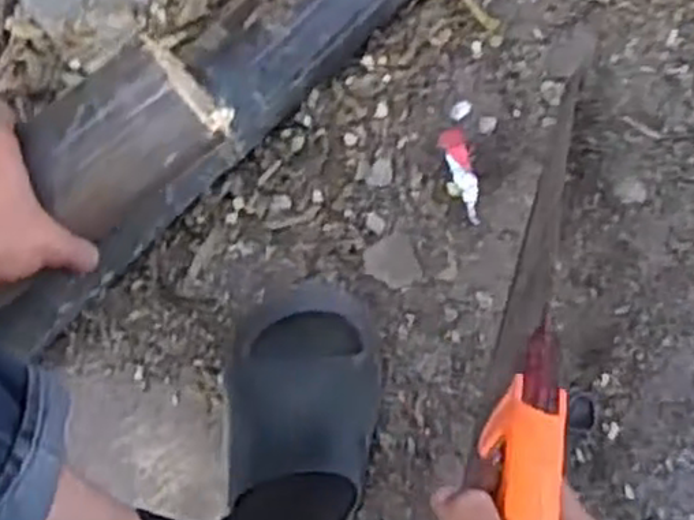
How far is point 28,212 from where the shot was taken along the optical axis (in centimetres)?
55.8

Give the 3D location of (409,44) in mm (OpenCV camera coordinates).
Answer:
(51, -176, 771)

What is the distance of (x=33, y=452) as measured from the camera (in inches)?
21.53

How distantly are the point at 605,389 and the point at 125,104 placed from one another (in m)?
0.461

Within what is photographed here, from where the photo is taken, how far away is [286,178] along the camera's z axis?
75.7 centimetres

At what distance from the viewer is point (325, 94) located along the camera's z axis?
761mm

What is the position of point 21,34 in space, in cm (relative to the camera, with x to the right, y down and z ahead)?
(-24.9, -17.2, 72.5)

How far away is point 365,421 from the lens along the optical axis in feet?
2.320

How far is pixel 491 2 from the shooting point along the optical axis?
2.686ft

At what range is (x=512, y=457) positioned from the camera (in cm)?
46.0

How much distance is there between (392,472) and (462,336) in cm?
12.6

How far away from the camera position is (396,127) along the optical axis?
771 mm

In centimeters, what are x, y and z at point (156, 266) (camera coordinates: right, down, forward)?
(-14.9, 0.6, 74.1)

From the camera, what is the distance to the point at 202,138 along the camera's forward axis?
1.962 ft

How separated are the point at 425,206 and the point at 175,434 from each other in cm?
27.6

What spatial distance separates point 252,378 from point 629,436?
0.328m
